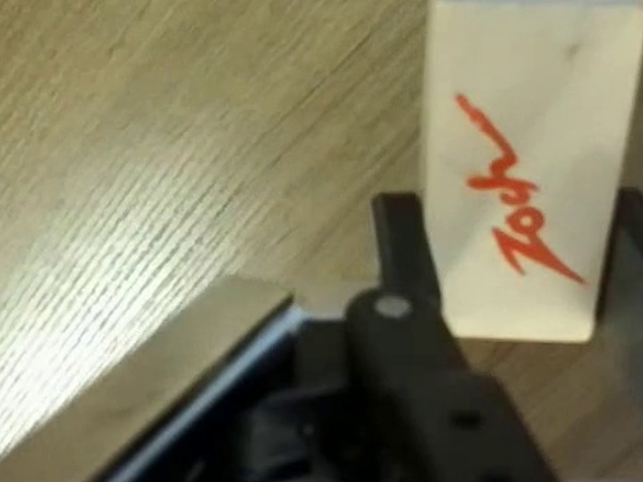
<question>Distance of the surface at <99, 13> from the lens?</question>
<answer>28.6 centimetres</answer>
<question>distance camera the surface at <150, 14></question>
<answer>28.5 centimetres</answer>
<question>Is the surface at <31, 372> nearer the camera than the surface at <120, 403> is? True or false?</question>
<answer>false</answer>
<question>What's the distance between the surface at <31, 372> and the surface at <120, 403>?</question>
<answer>27.9 centimetres</answer>
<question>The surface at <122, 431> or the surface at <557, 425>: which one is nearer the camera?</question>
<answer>the surface at <122, 431></answer>
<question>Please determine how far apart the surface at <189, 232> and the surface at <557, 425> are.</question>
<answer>14.6 centimetres</answer>
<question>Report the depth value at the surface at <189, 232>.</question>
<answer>32.9 centimetres</answer>
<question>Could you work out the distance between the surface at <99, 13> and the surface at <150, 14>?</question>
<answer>1.5 centimetres</answer>
